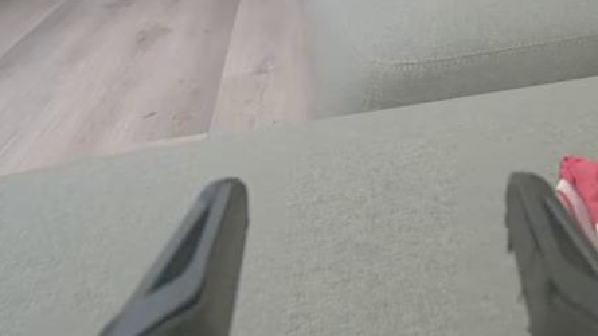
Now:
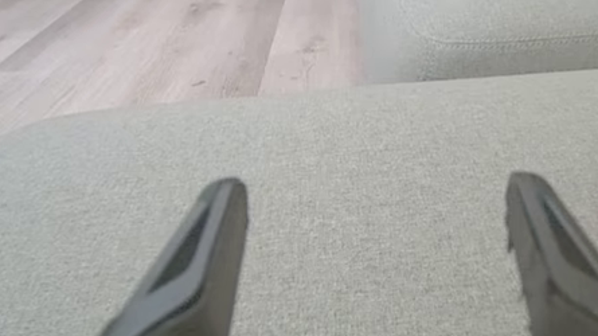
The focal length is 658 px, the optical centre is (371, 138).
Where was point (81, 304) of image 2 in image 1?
out of view
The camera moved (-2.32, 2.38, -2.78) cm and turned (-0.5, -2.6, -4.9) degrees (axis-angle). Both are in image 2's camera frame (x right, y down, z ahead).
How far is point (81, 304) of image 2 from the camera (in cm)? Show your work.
In image 1: out of view, so can't triangulate
Estimated depth ≈ 30.2 cm
